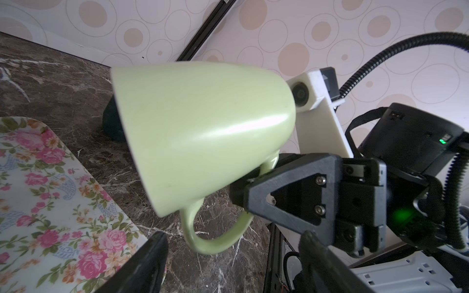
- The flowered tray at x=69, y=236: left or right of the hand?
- left
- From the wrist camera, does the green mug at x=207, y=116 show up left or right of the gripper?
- left
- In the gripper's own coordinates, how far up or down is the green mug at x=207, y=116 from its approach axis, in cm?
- up by 6.2 cm
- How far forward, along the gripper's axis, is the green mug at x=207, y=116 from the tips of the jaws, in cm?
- 1.9 cm
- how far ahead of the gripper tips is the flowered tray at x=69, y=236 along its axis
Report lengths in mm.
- 70 mm
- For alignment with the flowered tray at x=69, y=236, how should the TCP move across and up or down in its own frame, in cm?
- left by 20.0 cm, then down by 9.5 cm
